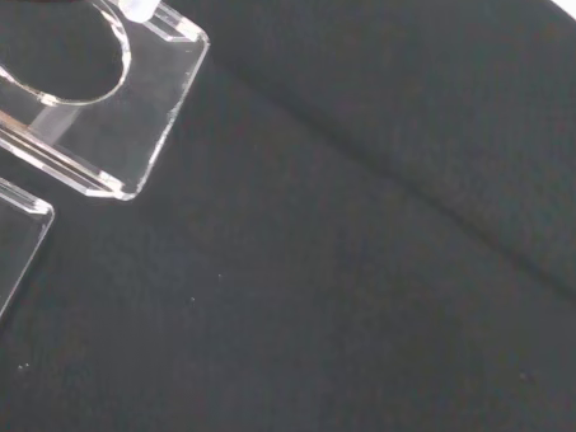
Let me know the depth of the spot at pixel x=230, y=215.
49.6 cm

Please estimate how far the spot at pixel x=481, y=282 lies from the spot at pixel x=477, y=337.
4.7 cm

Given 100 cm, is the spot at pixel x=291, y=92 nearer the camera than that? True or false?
True

